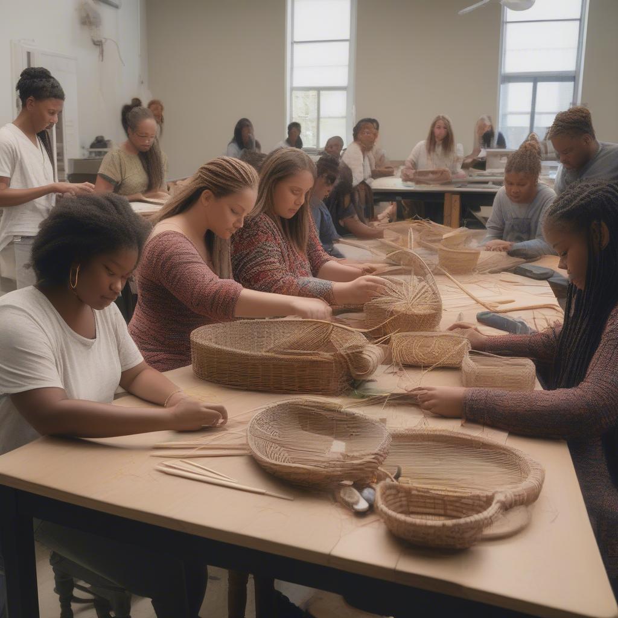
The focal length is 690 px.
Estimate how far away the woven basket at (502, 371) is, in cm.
168.8
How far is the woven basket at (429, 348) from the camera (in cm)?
193.6
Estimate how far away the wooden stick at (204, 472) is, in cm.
125.6
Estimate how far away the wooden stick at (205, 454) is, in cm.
132.2
